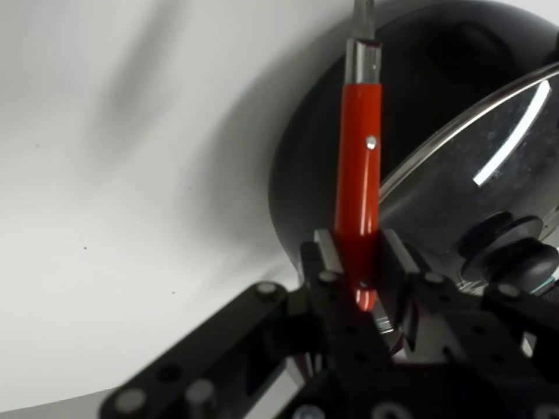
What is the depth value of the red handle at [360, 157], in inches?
6.2 in, roughly.

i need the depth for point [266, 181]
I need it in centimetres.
I'd say 33.2 cm.

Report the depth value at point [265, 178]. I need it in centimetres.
Maybe 32.8 cm.

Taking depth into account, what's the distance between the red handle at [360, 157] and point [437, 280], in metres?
About 0.052 m.

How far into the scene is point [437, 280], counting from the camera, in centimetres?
It's about 12.9 cm away.

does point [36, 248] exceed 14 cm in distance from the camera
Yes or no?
yes

